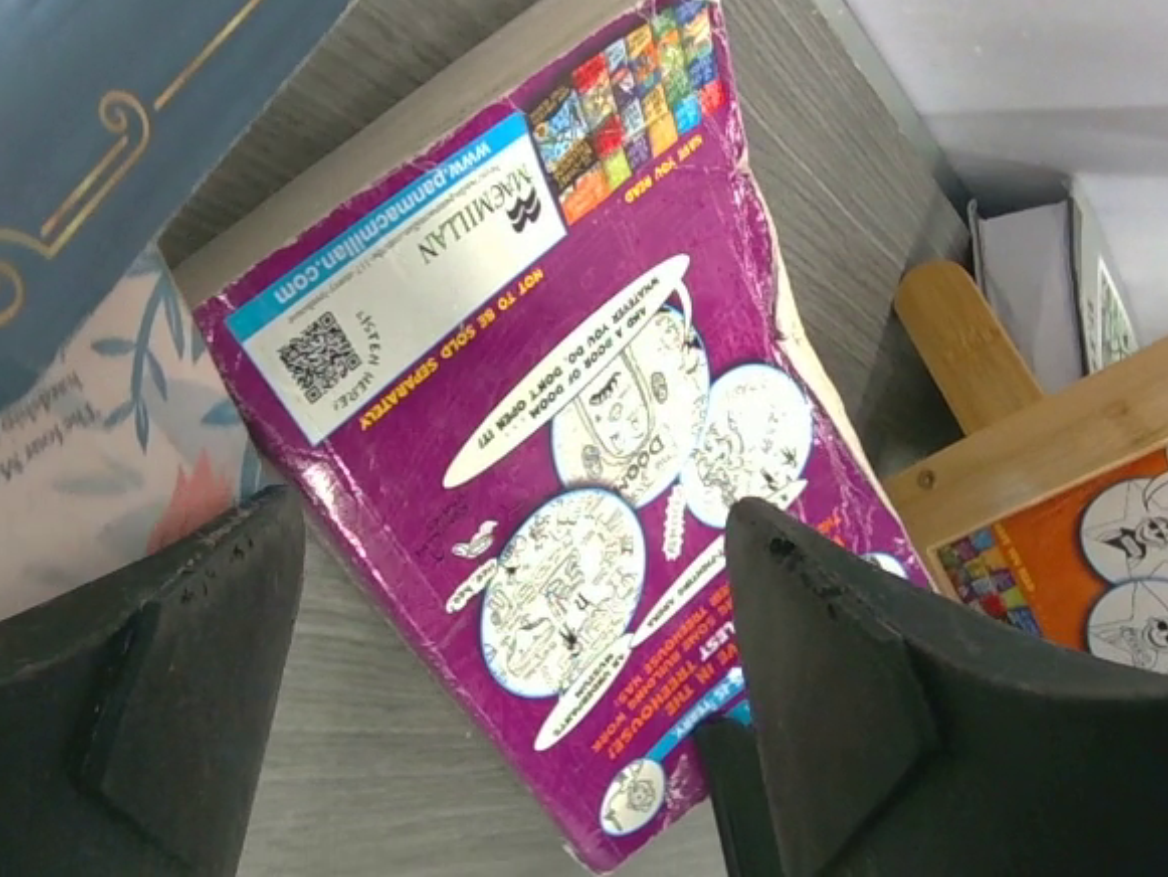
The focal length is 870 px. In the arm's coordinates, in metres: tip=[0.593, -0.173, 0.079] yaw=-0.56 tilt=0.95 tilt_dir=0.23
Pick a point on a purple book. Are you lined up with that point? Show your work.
Purple book: at (521, 369)
Spot straight below the gripper: (415, 467)
Error right in the image ≈ 0.024 m
Error up in the image ≈ 0.016 m
Image right, in the arm's axes = (cos(yaw), sin(yaw)) = (cos(-0.56), sin(-0.56)) = (0.847, -0.531)
Image up, in the arm's axes = (-sin(yaw), cos(yaw)) = (0.531, 0.847)
Move = error right × image right + error up × image up = 0.024 × (0.847, -0.531) + 0.016 × (0.531, 0.847) = (0.029, 0.001) m
New position = tip + move = (0.593, -0.173) + (0.029, 0.001) = (0.622, -0.172) m
Distance to move = √(0.029² + 0.001²) = 0.029 m
Lined up (within 0.02 m)? 0.029 ≥ 0.02, so no
